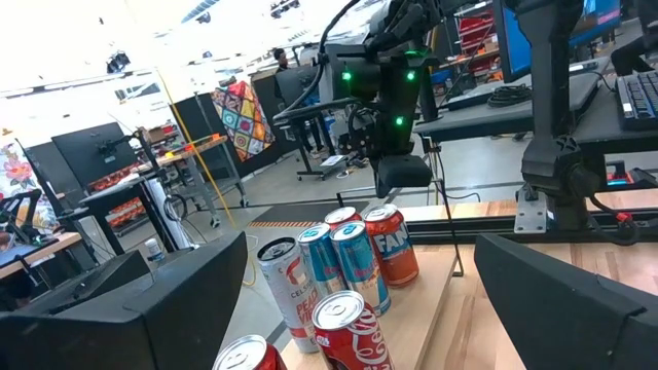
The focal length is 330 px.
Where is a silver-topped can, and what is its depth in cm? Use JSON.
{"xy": [286, 271], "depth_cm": 41.5}
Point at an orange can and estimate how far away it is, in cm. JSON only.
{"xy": [385, 220], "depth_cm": 49.8}
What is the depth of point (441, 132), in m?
1.03
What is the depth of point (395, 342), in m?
0.42
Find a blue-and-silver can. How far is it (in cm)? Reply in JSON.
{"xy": [351, 239], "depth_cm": 44.6}
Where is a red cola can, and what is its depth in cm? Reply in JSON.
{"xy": [348, 330], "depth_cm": 30.5}
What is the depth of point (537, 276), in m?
0.08
